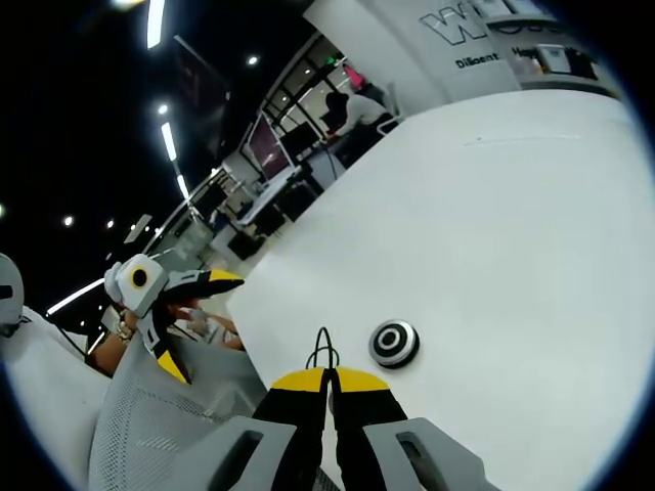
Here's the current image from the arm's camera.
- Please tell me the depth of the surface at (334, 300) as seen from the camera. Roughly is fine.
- 28cm
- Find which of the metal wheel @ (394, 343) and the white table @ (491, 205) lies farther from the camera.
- the white table
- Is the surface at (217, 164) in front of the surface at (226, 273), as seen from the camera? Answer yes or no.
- no
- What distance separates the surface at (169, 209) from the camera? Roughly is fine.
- 428cm
